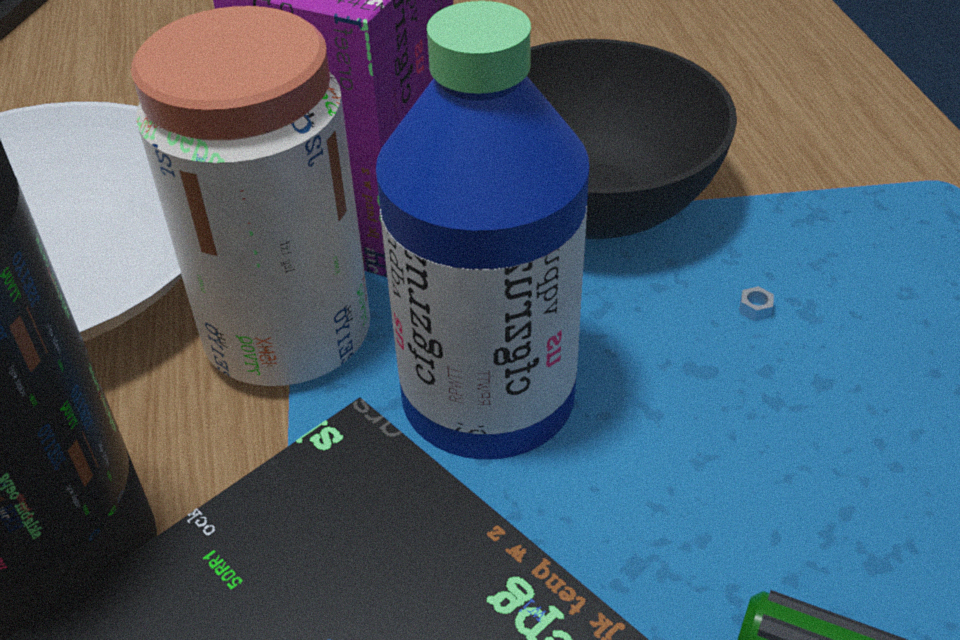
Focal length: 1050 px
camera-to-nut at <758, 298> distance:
0.45m
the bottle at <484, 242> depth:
0.32m
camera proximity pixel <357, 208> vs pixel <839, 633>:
pixel <839, 633>
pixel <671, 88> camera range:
0.50m
